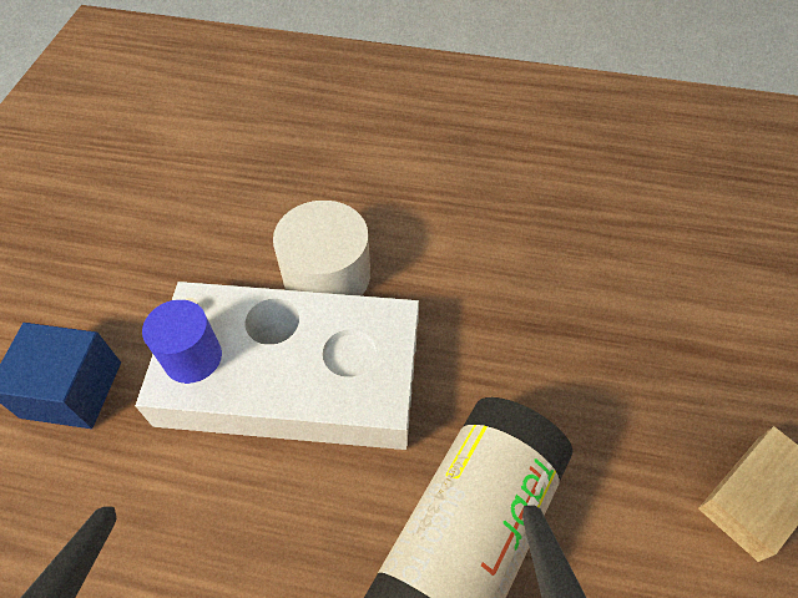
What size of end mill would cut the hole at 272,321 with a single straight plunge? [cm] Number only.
2.7
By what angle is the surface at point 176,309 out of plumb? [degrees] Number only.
90
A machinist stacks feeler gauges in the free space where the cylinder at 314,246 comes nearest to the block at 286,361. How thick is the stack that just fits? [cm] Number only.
0.4
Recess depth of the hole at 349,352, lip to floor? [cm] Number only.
0.6
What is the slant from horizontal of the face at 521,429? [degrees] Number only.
1
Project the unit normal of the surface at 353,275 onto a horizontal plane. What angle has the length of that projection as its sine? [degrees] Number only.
90
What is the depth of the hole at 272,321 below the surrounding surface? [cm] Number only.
2.3
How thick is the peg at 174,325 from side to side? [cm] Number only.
2.8
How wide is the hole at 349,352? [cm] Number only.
2.6
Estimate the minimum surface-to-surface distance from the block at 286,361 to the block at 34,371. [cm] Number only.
2.7
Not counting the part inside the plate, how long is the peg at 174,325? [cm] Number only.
2.9
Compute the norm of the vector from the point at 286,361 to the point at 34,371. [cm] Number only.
11.5
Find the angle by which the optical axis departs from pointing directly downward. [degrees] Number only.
33
